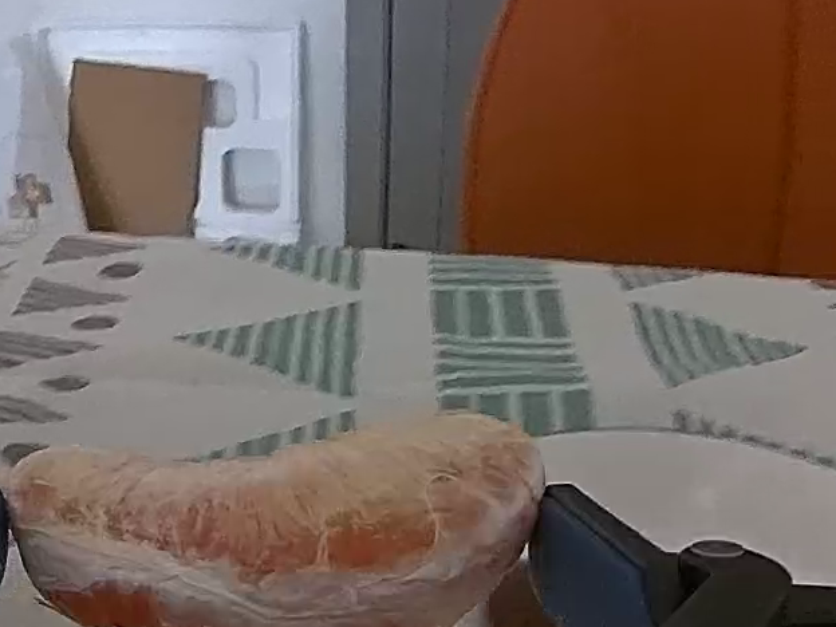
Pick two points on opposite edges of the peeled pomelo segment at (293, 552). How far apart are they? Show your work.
True span ≈ 6.4 cm
Edges: (29, 577), (531, 531)
Apparent span = √((531 − 29)² + (577 − 531)²) = 504 px
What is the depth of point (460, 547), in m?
0.114
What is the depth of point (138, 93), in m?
1.675
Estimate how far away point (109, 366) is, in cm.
38.1
